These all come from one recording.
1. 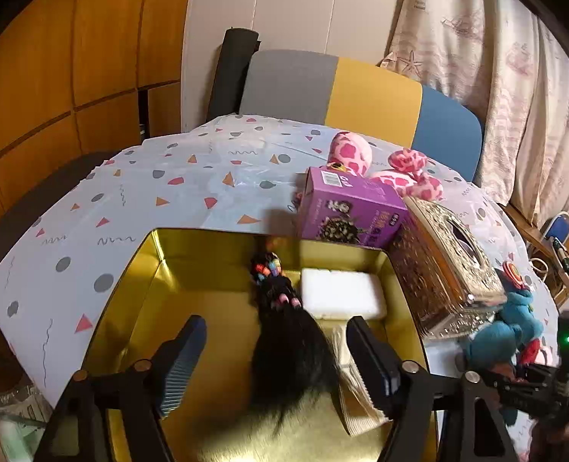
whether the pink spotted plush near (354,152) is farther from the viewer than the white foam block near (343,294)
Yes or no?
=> Yes
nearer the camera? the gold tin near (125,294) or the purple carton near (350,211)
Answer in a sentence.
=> Comparing the gold tin near (125,294) with the purple carton near (350,211), the nearer to the camera is the gold tin.
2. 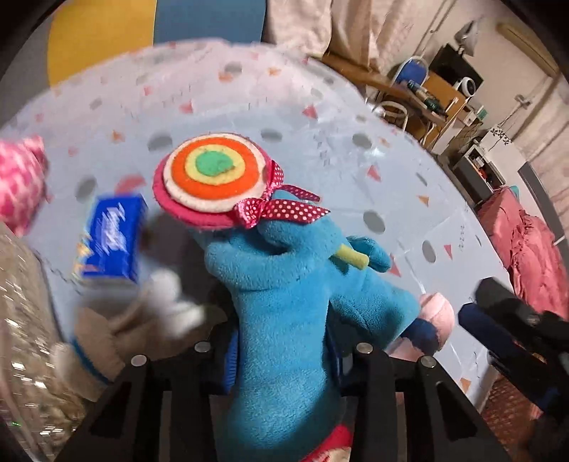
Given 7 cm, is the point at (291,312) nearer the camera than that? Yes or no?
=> No
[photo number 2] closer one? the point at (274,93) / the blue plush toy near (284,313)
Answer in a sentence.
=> Weighing the point at (274,93) against the blue plush toy near (284,313) for camera distance, the nearer is the blue plush toy near (284,313).
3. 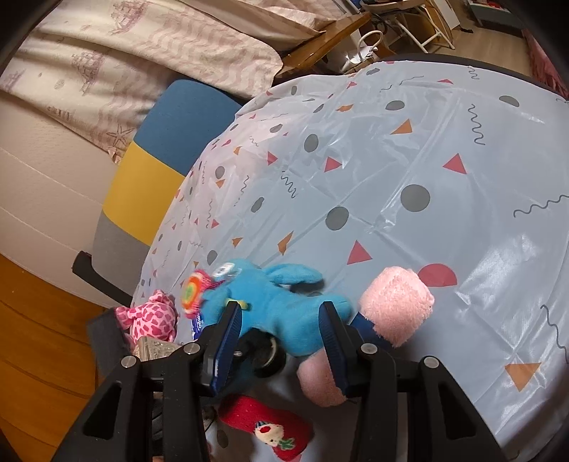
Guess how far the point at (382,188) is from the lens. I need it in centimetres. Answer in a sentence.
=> The point at (382,188) is at a depth of 21.1 cm.
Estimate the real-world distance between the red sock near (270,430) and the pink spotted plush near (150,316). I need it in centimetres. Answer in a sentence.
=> Going straight from the red sock near (270,430) to the pink spotted plush near (150,316) covers 34.6 cm.
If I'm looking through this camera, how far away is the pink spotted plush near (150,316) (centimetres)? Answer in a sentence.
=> The pink spotted plush near (150,316) has a depth from the camera of 36.9 cm.
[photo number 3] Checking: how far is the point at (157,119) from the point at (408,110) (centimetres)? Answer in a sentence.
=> The point at (157,119) and the point at (408,110) sit about 88.8 cm from each other.
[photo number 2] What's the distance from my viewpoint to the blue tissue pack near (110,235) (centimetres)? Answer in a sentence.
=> The scene depth at the blue tissue pack near (110,235) is 13.0 cm.
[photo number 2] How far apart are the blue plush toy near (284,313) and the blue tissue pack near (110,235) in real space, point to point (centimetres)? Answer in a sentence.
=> From the blue plush toy near (284,313) to the blue tissue pack near (110,235) it is 14.4 cm.
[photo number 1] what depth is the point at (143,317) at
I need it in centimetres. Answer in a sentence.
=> The point at (143,317) lies at roughly 20.2 cm from the camera.
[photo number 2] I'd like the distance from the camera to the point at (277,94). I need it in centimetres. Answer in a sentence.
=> The z-distance from the camera to the point at (277,94) is 28.6 cm.
